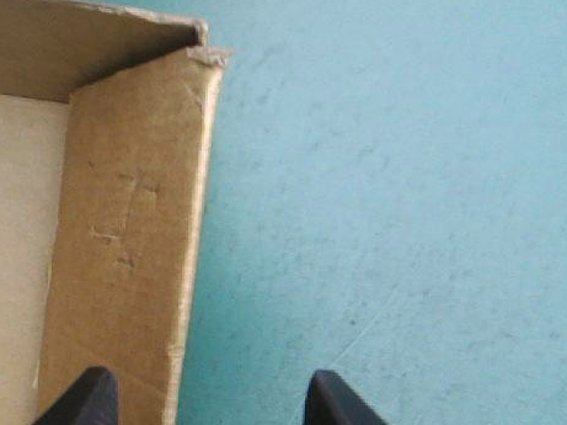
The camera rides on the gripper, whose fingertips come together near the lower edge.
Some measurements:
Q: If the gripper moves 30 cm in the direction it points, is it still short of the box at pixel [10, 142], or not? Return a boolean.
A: false
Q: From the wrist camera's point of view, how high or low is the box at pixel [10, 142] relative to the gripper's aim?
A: up: 2.6 cm
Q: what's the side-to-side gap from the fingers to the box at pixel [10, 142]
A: left: 8.4 cm
